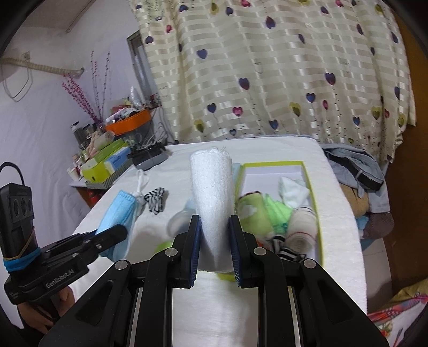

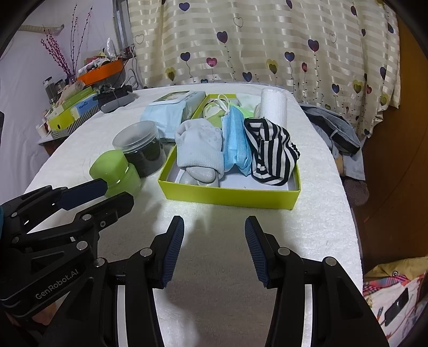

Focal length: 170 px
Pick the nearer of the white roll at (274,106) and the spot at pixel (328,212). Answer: The spot at pixel (328,212)
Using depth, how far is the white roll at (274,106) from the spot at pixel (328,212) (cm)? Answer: 14.7 cm
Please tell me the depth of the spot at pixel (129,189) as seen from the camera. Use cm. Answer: 18.8 cm
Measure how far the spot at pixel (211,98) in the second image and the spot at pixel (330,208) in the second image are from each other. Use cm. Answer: 33.5 cm
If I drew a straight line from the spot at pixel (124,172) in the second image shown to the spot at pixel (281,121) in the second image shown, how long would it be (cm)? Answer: 20.5 cm
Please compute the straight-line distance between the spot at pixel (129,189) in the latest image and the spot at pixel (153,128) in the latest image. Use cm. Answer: 8.9 cm
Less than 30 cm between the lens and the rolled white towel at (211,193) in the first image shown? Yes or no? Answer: Yes
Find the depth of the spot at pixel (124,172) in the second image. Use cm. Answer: 17.5 cm
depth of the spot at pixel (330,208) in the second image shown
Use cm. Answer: 16.2 cm
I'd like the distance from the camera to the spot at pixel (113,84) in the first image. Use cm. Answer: 84.0 cm
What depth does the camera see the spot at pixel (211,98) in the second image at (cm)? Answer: 35.9 cm
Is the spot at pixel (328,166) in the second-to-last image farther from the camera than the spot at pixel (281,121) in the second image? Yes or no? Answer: Yes
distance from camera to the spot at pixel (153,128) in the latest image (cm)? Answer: 20.9 cm
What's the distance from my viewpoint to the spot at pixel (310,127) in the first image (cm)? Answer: 65.9 cm
